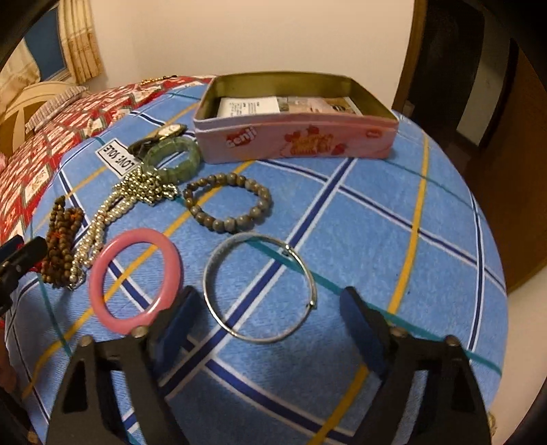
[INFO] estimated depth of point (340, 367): 0.093 m
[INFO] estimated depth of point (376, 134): 0.167 m
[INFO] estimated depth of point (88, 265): 0.124 m
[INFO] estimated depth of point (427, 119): 1.736 m
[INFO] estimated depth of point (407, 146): 0.205 m
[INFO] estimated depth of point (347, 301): 0.100 m
